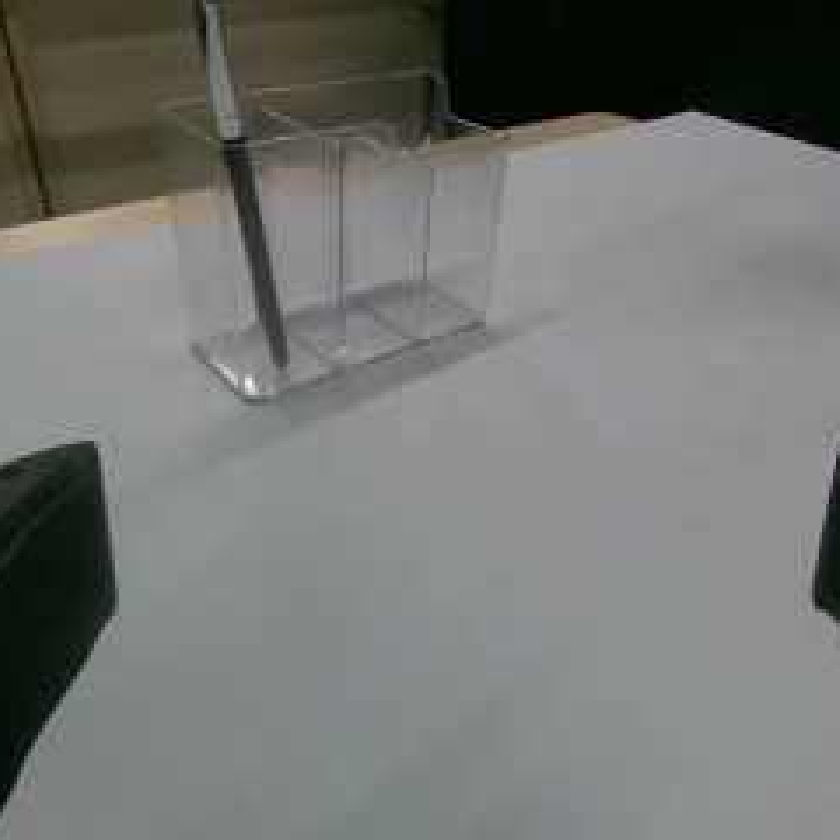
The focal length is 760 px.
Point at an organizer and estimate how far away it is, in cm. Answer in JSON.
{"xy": [379, 173], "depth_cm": 27.6}
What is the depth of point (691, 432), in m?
0.293
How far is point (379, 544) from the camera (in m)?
0.240
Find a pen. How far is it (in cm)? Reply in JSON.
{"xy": [243, 190], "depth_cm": 24.7}
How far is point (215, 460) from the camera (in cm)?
27.0
